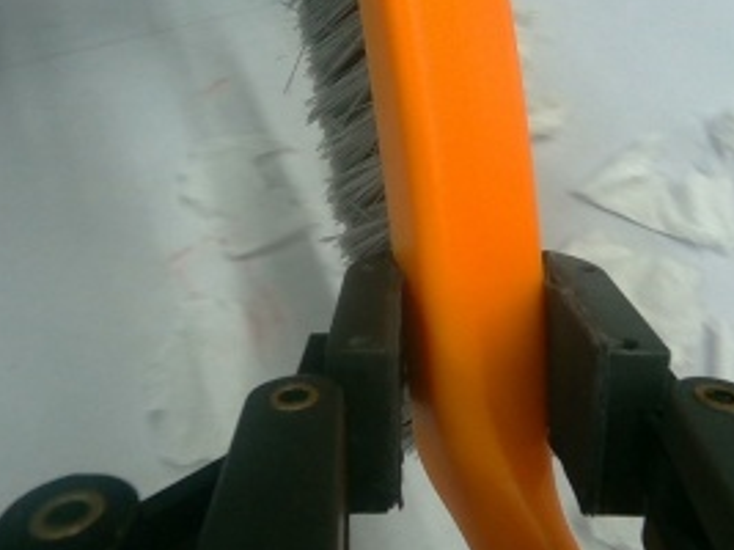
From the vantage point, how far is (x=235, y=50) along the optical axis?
26.7 centimetres

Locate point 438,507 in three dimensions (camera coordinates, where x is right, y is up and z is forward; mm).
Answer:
(22, -72, 183)

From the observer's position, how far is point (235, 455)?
6.3 cm

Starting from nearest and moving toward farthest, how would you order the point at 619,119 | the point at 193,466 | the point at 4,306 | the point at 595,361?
the point at 595,361
the point at 193,466
the point at 4,306
the point at 619,119

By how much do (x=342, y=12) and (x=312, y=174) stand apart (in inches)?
4.93

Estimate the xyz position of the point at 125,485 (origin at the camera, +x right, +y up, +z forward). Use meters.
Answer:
(-0.024, -0.021, 0.063)

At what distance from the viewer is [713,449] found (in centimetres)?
5.9

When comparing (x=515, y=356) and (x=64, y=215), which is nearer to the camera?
(x=515, y=356)

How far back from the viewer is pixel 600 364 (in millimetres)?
72

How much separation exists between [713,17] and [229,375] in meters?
0.272

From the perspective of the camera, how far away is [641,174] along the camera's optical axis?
23.2cm

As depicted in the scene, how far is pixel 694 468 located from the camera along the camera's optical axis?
6.0 centimetres

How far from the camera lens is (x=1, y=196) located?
23.6 centimetres

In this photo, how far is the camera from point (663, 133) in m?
0.242

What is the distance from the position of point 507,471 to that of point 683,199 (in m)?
0.181

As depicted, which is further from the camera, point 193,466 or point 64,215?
point 64,215

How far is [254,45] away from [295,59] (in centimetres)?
2.0

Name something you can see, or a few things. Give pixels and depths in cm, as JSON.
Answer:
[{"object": "orange handle", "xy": [468, 199], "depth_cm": 8.8}]
